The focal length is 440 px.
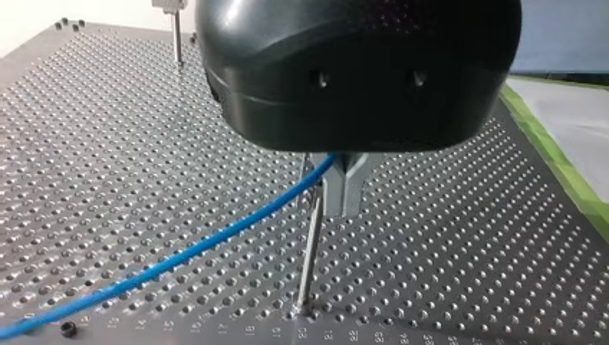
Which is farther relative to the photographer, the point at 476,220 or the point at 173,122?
the point at 173,122

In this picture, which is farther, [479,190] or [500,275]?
[479,190]

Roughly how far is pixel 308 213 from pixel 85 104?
350mm

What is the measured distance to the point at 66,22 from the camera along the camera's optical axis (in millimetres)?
822

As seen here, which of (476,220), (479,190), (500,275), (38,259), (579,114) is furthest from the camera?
(579,114)

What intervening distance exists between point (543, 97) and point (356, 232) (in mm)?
577

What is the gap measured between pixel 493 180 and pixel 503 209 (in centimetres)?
5.9

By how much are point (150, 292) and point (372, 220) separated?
0.225 metres

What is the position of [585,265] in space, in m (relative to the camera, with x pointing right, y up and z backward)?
(0.276, -0.079, -0.438)

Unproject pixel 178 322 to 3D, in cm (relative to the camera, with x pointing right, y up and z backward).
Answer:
(-9.8, -10.3, -32.9)

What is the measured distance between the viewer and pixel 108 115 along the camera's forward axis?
56.2cm

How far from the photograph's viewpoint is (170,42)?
0.804m

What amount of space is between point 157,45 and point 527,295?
0.702 m

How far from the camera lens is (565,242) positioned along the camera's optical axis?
18.28 inches

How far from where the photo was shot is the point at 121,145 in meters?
0.510

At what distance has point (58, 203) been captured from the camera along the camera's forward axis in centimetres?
41.9

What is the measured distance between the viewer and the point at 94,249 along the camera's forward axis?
0.377m

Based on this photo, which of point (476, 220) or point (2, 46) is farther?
point (2, 46)

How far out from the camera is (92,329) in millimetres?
316

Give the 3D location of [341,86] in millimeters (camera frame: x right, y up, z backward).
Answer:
(6, 18, -80)

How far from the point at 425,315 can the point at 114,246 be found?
27.4 cm

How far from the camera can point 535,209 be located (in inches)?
19.99

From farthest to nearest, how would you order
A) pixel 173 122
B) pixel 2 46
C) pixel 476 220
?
pixel 2 46 → pixel 173 122 → pixel 476 220
